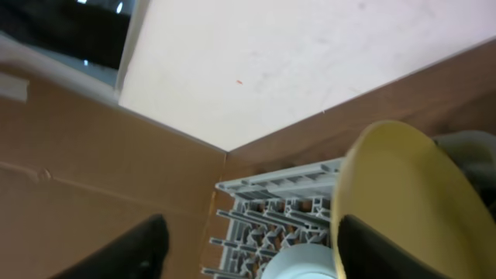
In the photo, the yellow plate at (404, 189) is found to the right of the gripper.
In the gripper's forward direction, the gap from the tips to the yellow plate measures 6.5 centimeters.
